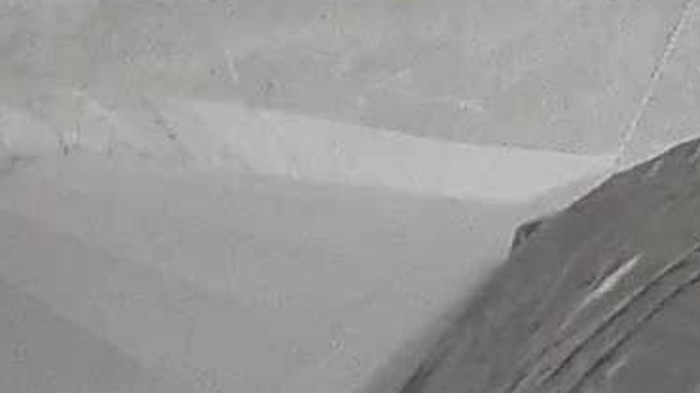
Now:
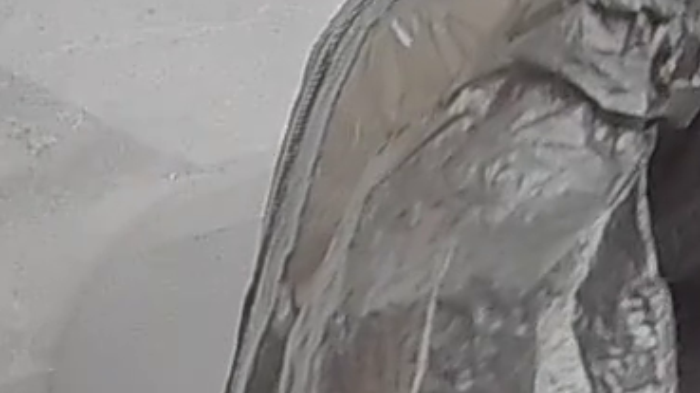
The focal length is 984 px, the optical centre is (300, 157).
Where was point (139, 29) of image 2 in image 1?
out of view
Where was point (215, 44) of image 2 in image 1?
out of view
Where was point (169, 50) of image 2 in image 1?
out of view
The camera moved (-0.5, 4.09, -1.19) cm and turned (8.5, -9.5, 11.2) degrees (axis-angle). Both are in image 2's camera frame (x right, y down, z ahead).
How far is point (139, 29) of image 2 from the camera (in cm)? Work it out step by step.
Match in image 1: out of view, so can't triangulate
Estimated depth: about 34.2 cm
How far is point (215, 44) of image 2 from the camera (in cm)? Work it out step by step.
Match in image 1: out of view, so can't triangulate
Estimated depth: about 35.4 cm
